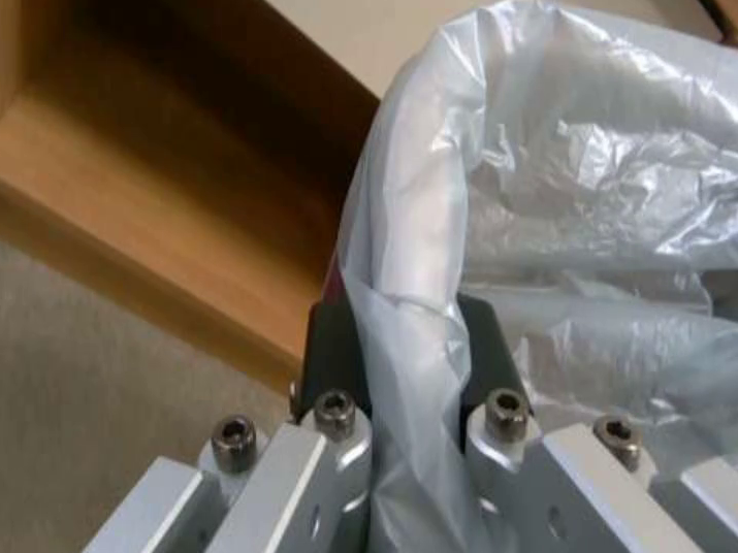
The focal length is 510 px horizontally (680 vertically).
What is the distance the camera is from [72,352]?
40.7cm

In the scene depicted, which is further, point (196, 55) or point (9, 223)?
point (196, 55)

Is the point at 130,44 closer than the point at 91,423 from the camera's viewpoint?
No

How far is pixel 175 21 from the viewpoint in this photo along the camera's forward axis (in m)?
0.58

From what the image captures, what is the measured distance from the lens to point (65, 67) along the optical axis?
44.5 cm

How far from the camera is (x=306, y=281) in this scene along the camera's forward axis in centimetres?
52.3

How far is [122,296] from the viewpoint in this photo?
439mm

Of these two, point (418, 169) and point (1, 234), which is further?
point (1, 234)

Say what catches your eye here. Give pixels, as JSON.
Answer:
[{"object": "bag", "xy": [636, 219]}]

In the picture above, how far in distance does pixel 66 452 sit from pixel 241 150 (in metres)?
0.28

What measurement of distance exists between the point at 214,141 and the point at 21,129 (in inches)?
7.09

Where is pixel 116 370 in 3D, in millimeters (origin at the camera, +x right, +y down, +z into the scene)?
(-217, 61, 423)

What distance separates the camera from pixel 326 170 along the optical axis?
636 mm

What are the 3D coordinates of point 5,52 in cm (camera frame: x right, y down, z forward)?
(-25.9, -12.0, 34.6)

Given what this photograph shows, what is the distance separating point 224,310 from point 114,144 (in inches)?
5.90

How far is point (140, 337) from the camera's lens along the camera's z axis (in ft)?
1.47

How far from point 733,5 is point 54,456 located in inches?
19.37

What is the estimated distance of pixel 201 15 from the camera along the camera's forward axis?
58.6cm
